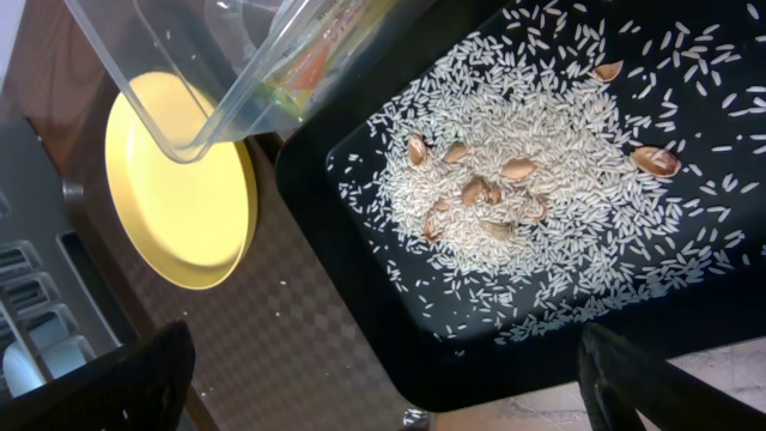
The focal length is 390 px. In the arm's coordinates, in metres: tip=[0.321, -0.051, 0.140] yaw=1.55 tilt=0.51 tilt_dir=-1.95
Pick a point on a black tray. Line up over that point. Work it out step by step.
Black tray: at (706, 316)
Spot straight below the gripper: (499, 217)
Gap right in the image ≈ 0.098 m
Gap up in the image ≈ -0.031 m
Image right, in the arm's axes = (cos(yaw), sin(yaw)) = (cos(1.55), sin(1.55)) = (0.021, 1.000)
Image up, in the arm's axes = (-sin(yaw), cos(yaw)) = (-1.000, 0.021)
Move = gap right * image right + gap up * image up = 0.098 * (0.021, 1.000) + (-0.031) * (-1.000, 0.021) = (0.033, 0.097) m
Goal = tip + move = (0.321, -0.051) + (0.033, 0.097) = (0.354, 0.046) m
Length of the move = sqrt(0.033^2 + 0.097^2) = 0.102 m
Lined up before the move (within 0.02 m)? 0.102 >= 0.02, so no
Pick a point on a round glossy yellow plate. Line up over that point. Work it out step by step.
Round glossy yellow plate: at (187, 204)
Spot straight below the gripper: (499, 217)
Gap right in the image ≈ -0.275 m
Gap up in the image ≈ -0.025 m (as if seen from straight overhead; perspective puts the point's pixel above the landing spot)
Image right, in the arm's axes = (cos(yaw), sin(yaw)) = (cos(1.55), sin(1.55)) = (0.021, 1.000)
Image up, in the arm's axes = (-sin(yaw), cos(yaw)) = (-1.000, 0.021)
Move = gap right * image right + gap up * image up = -0.275 * (0.021, 1.000) + (-0.025) * (-1.000, 0.021) = (0.019, -0.276) m
Goal = tip + move = (0.321, -0.051) + (0.019, -0.276) = (0.340, -0.327) m
Length of the move = sqrt(0.019^2 + (-0.276)^2) = 0.277 m
Lined up before the move (within 0.02 m)? 0.277 >= 0.02, so no
